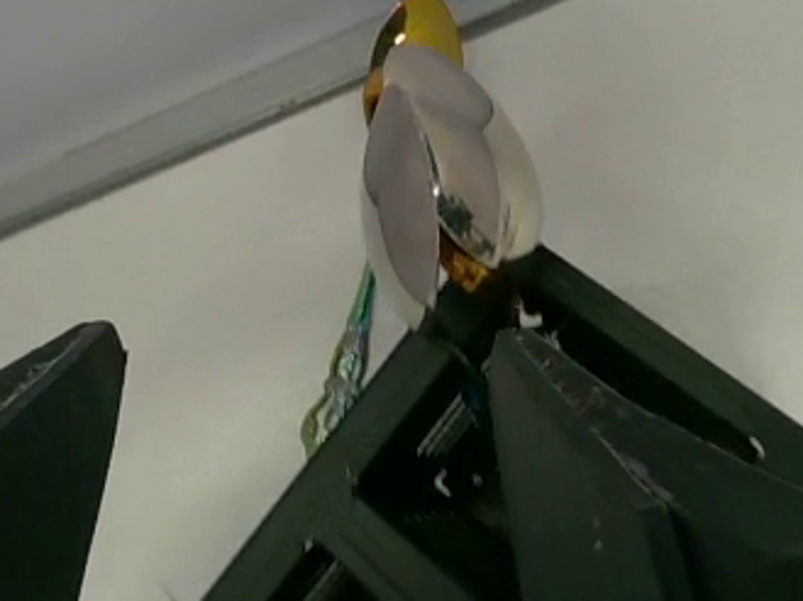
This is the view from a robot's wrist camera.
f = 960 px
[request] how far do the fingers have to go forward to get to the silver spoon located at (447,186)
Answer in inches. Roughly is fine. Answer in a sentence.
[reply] In the pointing direction, the distance still to close between the jaws and the silver spoon located at (447,186) is 3 inches.
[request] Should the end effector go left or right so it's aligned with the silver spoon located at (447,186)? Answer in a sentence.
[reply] To bring the tool in line with the silver spoon located at (447,186), nudge it right.
